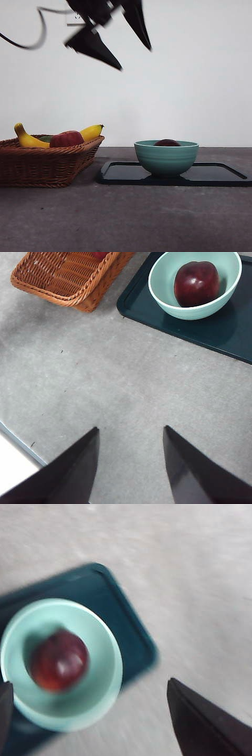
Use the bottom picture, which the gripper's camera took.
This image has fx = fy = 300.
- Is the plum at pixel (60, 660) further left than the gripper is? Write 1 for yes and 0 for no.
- 1
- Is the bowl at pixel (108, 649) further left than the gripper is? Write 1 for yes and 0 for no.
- 0
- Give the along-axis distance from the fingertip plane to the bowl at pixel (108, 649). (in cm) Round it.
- 19 cm from the fingertips.
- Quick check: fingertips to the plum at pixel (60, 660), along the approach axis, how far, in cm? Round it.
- That'd be 15 cm.
